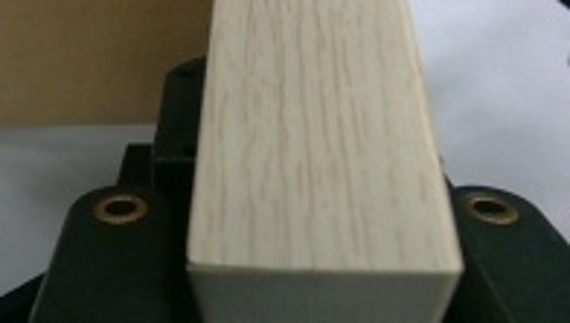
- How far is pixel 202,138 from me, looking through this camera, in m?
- approximately 0.068 m
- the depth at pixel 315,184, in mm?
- approximately 65 mm
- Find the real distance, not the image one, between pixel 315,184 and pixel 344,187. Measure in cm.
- approximately 0.3 cm
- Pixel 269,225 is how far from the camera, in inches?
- approximately 2.5 in
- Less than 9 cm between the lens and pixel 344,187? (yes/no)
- yes
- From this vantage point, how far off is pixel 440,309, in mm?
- approximately 67 mm
